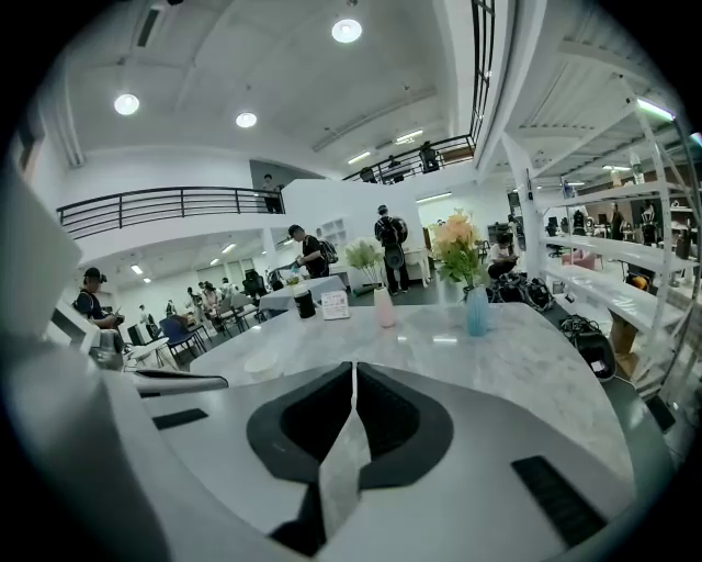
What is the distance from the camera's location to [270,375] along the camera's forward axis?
275 millimetres

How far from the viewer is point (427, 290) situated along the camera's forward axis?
2970 mm

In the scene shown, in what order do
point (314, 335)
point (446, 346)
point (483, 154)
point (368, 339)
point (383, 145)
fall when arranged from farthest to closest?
point (383, 145), point (483, 154), point (314, 335), point (368, 339), point (446, 346)

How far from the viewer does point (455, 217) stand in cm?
31.7

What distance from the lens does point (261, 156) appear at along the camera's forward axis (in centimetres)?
397.5

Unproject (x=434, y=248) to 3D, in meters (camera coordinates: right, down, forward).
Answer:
(0.197, -0.085, 0.379)

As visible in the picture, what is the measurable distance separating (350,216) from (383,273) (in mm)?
1598

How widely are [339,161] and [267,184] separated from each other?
309.6cm

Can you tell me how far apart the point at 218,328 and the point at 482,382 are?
179.77 inches

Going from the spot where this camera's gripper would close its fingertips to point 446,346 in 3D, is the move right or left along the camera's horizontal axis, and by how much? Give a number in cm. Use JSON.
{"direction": "right", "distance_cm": 22.5}

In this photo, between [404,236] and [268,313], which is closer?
[268,313]

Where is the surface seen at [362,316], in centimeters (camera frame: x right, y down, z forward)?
(3.2, 13.3, 65.4)

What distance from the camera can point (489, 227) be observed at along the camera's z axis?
3.890 m

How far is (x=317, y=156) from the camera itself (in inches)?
228.10

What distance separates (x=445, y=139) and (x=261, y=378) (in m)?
6.163

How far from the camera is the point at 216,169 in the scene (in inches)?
122.95

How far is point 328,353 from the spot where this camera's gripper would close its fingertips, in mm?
371

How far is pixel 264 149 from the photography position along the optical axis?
4.026 metres

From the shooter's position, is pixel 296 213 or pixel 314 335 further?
pixel 296 213

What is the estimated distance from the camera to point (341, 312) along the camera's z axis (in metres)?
0.672

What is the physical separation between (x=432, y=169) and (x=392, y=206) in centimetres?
225.8

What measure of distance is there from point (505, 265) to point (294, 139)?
744.0 centimetres

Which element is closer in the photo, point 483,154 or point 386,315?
point 386,315

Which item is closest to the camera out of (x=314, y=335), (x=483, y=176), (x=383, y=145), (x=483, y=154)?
(x=314, y=335)

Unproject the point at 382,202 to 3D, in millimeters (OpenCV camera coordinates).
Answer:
(634, -1854, 3550)

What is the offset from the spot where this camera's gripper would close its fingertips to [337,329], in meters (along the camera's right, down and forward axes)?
(-0.056, 0.115, 0.479)

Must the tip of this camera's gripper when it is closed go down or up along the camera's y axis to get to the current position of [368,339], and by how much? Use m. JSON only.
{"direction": "down", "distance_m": 0.113}
